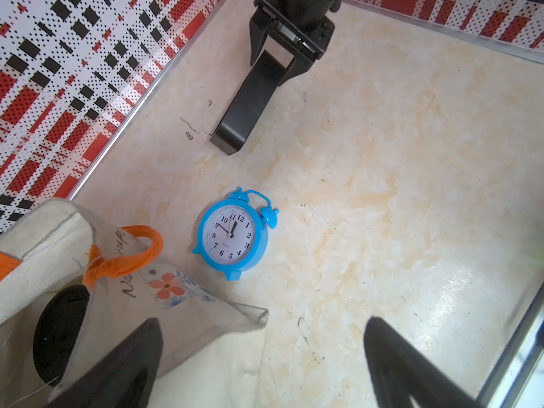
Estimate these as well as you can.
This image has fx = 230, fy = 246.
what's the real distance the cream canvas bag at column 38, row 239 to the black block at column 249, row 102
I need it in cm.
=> 28.8cm
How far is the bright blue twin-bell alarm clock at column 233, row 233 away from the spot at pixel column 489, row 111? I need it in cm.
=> 41.7cm
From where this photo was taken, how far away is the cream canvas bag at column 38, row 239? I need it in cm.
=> 20.7cm
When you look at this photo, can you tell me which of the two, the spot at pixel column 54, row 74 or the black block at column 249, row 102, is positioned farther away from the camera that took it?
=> the spot at pixel column 54, row 74
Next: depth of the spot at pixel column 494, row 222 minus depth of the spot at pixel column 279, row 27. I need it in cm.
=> 4.2cm
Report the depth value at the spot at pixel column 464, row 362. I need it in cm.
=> 28.9cm
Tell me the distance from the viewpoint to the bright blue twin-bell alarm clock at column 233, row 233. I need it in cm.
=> 35.6cm
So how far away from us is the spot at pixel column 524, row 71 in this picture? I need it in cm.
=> 35.5cm
